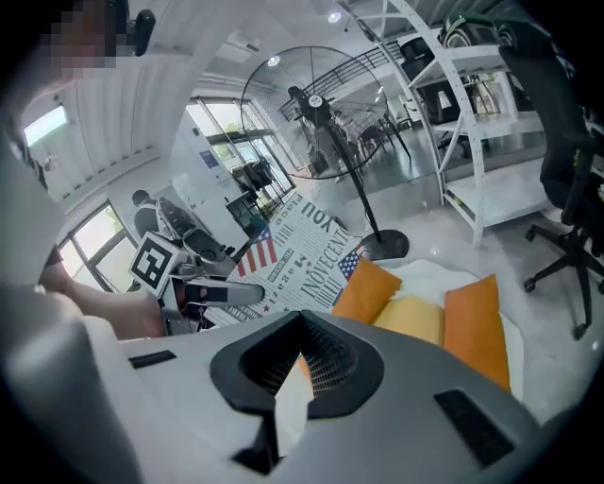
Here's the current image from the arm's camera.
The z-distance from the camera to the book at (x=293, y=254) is 0.8 ft.
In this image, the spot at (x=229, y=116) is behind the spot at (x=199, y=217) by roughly 5.1 ft.
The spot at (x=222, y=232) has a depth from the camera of 7.5 ft.
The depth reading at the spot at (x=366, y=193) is 4.2 ft.
